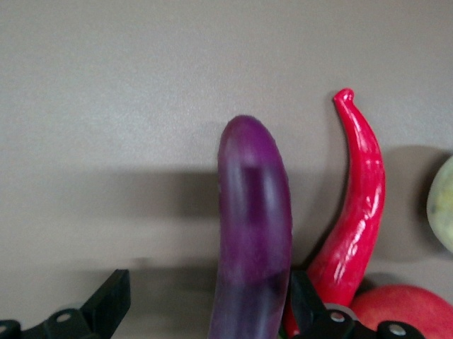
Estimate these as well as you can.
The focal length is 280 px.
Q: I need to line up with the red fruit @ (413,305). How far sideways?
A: For the red fruit @ (413,305): 115 millimetres right.
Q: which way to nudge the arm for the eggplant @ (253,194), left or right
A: From what I can see, right.
